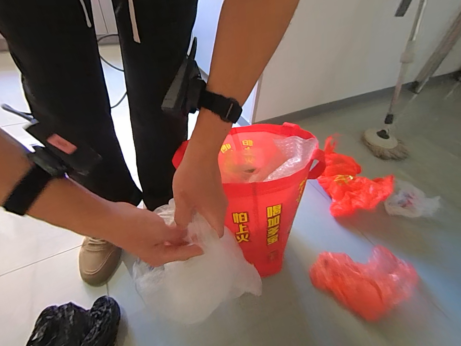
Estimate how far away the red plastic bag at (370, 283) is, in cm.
63.7
